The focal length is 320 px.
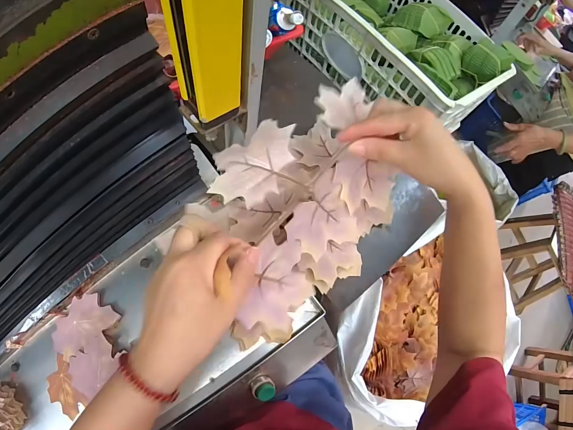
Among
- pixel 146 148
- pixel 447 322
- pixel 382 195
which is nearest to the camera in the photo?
pixel 146 148

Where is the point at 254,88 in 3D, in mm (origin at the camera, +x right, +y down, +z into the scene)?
(-18, -82, 192)

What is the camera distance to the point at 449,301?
0.286 meters

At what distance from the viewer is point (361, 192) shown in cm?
34.0

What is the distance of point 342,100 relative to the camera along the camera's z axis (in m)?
0.324

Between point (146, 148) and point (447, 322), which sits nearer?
point (146, 148)

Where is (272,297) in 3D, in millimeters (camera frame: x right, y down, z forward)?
(-13, 79, 300)

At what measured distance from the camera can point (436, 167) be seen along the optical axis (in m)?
0.251

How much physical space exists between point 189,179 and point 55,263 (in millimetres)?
175

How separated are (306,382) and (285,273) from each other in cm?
23.6

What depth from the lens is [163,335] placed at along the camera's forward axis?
19.4 cm

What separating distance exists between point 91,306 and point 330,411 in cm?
36.3

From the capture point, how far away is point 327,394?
0.438 metres

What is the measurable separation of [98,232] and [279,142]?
205 mm

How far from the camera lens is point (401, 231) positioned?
40.8 cm

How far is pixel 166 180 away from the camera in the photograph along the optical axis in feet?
1.032

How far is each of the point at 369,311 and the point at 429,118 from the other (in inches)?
15.21

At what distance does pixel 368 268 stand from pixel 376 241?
0.124 feet

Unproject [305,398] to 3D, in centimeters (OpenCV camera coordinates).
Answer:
(3.5, 26.4, 40.5)

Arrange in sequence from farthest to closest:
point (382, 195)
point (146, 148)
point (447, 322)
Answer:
point (382, 195) > point (447, 322) > point (146, 148)

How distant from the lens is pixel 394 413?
1.648 feet
